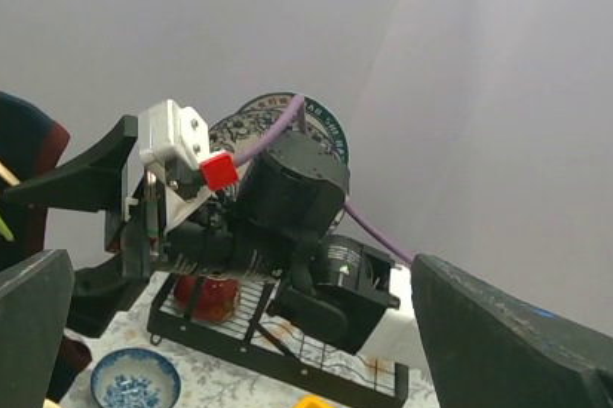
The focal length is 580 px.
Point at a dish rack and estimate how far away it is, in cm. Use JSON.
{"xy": [259, 341], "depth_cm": 91.0}
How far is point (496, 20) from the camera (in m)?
0.879
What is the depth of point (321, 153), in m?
0.406
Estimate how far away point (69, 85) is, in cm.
80.6
